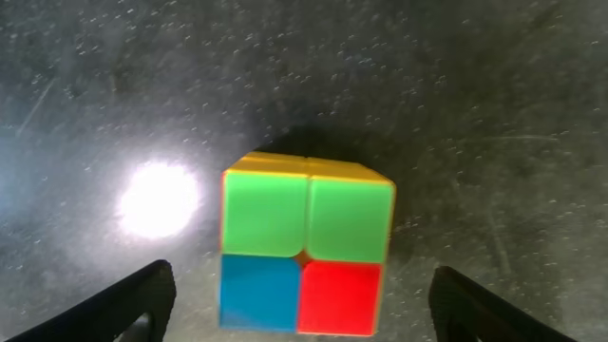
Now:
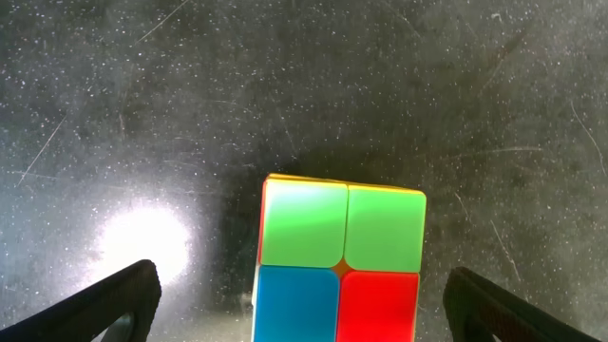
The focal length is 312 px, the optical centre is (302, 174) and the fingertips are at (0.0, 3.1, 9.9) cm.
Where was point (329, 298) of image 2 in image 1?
[290, 286]
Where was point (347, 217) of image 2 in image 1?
[308, 208]
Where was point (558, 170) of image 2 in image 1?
[570, 163]
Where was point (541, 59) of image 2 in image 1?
[573, 37]
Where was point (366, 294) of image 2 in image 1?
[327, 283]
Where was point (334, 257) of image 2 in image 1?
[295, 246]
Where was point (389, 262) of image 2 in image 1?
[355, 253]
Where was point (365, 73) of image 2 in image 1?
[369, 44]
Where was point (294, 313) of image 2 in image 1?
[252, 298]
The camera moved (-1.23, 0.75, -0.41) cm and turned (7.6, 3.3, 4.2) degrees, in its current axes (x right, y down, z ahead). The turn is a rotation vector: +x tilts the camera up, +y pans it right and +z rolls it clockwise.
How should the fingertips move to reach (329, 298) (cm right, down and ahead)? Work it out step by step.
Match in image 1: (290, 286)
Lens distortion: small
Without the rotation = (290, 286) rotated by (-7.6, -3.3, -4.2) degrees = (281, 337)
Disparity in x = 281 - 329 = -48 px
Pixels from centre = 281 - 302 = -21 px
Depth = (focal length · move right - pixels from centre · move ahead) / disparity = (312 · (-1.23) - (-21) · (-0.41)) / (-48) = (-383.76 - 8.61) / (-48) = -392.37 / (-48) = 8.2 cm
Right of the camera = (x - centre x) · depth / focal length = (329 - 302) · 8.2 / 312 = 0.7 cm
Down from the camera = (y - centre y) · depth / focal length = (298 - 174) · 8.2 / 312 = 3.3 cm
Offset = (right, down, depth) - fingertips = (0.7, 3.3, 8.2) - (0.0, 3.1, 9.9) = (0.7, 0.2, -1.7) cm
Between the fingers? yes
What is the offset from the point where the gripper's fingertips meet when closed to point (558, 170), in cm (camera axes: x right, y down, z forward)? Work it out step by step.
Match in image 1: (570, 163)
Lens distortion: small
Without the rotation = (570, 163) rotated by (-7.6, -3.3, -4.2) degrees = (540, 186)
Disparity in x = 540 - 558 = -18 px
Pixels from centre = 540 - 302 = 238 px
Depth = (focal length · move right - pixels from centre · move ahead) / disparity = (312 · (-1.23) - 238 · (-0.41)) / (-18) = (-383.76 - (-97.58)) / (-18) = -286.18 / (-18) = 15.9 cm
Right of the camera ≈ 13.2 cm
Down from the camera ≈ -0.2 cm
Offset = (right, down, depth) - fingertips = (13.2, -0.2, 15.9) - (0.0, 3.1, 9.9) = (13.2, -3.3, 6.0) cm
Between the fingers? no
